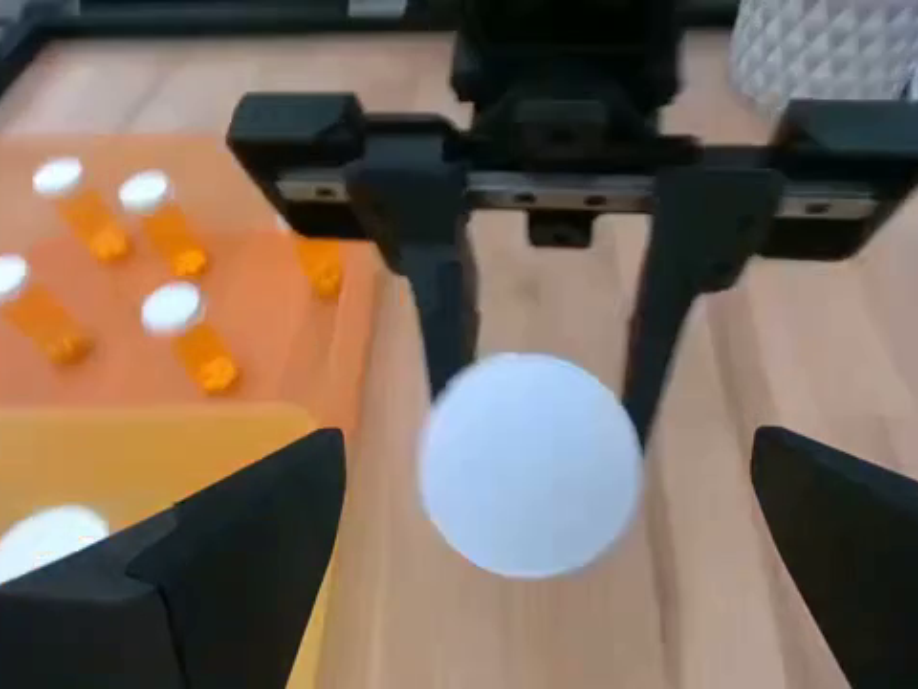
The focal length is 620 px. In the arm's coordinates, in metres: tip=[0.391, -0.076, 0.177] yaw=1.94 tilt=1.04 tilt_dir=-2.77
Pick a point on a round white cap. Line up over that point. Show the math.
Round white cap: pixel (532, 471)
Spot straight below the gripper: (549, 491)
Error right in the picture ~ -0.003 m
Error up in the picture ~ 0.004 m
Picture right, in the arm's axes = (cos(yaw), sin(yaw)) = (cos(1.94), sin(1.94)) = (-0.361, 0.933)
Picture up, in the arm's axes = (-sin(yaw), cos(yaw)) = (-0.933, -0.361)
Move = error right * picture right + error up * picture up = -0.003 * (-0.361, 0.933) + 0.004 * (-0.933, -0.361) = (-0.003, -0.004) m
Target = tip + move = (0.391, -0.076) + (-0.003, -0.004) = (0.388, -0.080) m
Length of the move = sqrt((-0.003)**2 + (-0.004)**2) = 0.005 m
Lined up before moving (within 0.02 m)? 0.005 < 0.02, so yes
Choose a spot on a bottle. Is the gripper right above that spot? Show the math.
Bottle: pixel (4, 289)
Spot straight below the gripper: (549, 491)
Error right in the picture ~ -0.246 m
Error up in the picture ~ 0.155 m
Picture right, in the arm's axes = (cos(yaw), sin(yaw)) = (cos(1.94), sin(1.94)) = (-0.361, 0.933)
Picture up, in the arm's axes = (-sin(yaw), cos(yaw)) = (-0.933, -0.361)
Move = error right * picture right + error up * picture up = -0.246 * (-0.361, 0.933) + 0.155 * (-0.933, -0.361) = (-0.056, -0.285) m
Target = tip + move = (0.391, -0.076) + (-0.056, -0.285) = (0.335, -0.361) m
Length of the move = sqrt((-0.056)**2 + (-0.285)**2) = 0.290 m
Lined up (within 0.02 m)? 0.290 >= 0.02, so no
